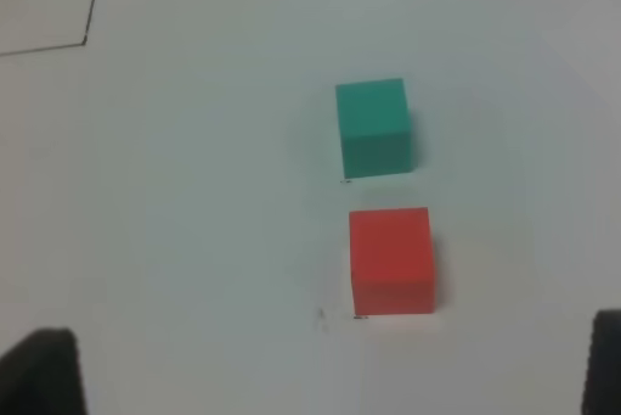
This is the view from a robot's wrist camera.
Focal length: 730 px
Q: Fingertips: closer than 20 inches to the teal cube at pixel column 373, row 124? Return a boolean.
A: true
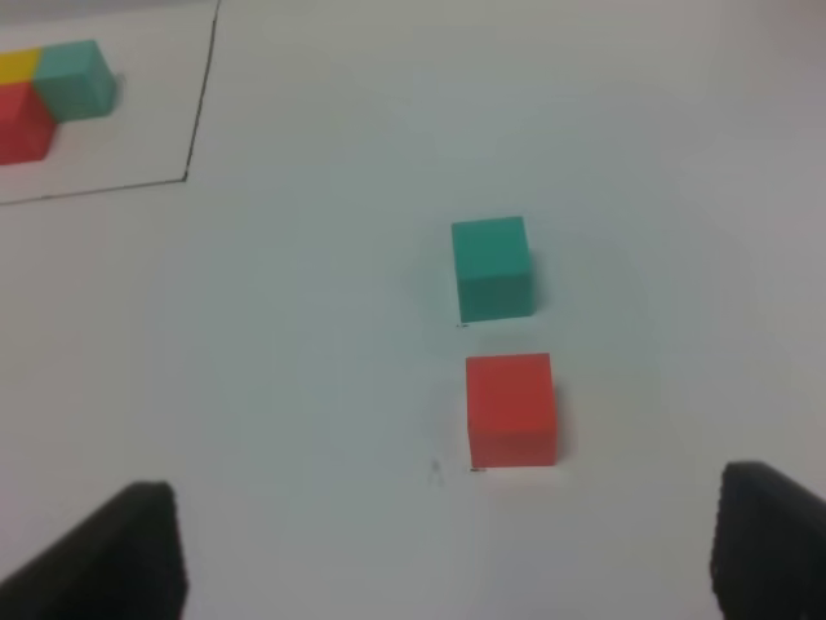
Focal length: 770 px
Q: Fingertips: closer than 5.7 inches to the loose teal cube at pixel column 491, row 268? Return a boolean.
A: false
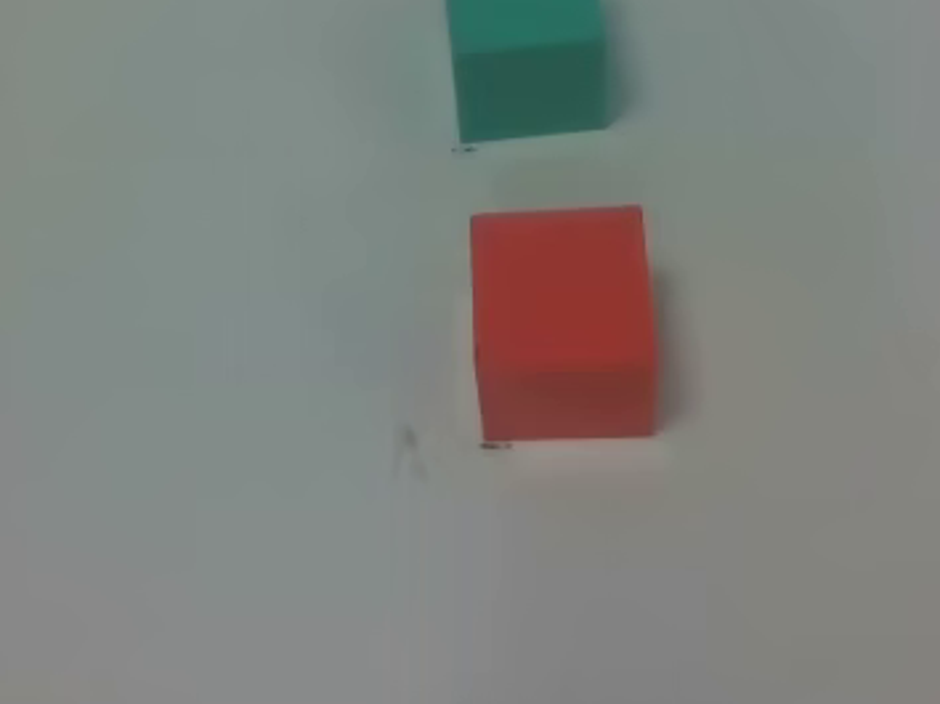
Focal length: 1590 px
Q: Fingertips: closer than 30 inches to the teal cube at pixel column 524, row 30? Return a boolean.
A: true
